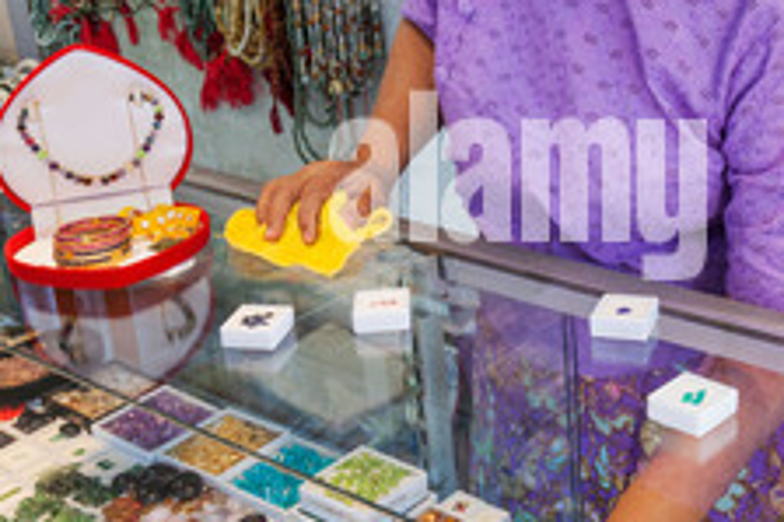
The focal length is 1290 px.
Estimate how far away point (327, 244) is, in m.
1.633
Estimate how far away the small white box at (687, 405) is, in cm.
122.9
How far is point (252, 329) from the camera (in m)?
1.457
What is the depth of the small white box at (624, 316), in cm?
140.8
